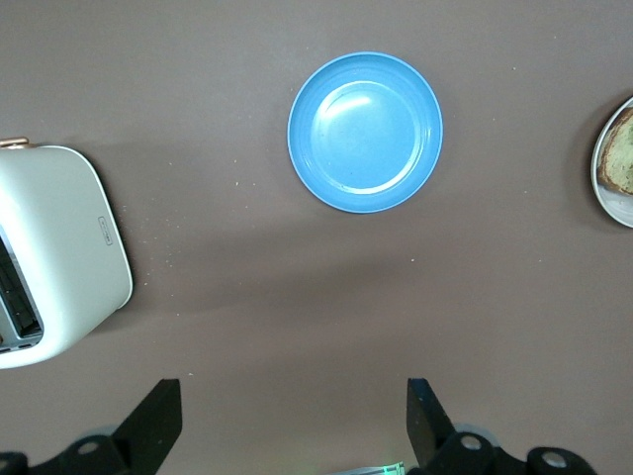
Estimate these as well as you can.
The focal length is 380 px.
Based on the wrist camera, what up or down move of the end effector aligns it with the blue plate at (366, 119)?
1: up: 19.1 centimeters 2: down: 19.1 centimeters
1
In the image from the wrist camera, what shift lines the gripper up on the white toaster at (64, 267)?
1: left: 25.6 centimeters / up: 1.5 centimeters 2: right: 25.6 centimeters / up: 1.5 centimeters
1
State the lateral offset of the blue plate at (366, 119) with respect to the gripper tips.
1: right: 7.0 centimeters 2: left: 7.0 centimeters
1
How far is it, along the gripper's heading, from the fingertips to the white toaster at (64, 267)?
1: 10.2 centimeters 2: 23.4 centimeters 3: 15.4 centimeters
2
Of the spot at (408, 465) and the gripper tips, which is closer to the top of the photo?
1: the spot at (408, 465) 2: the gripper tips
2
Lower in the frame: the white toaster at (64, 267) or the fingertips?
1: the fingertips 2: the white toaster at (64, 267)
1
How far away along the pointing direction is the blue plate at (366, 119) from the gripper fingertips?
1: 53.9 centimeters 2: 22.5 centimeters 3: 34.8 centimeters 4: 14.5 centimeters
3
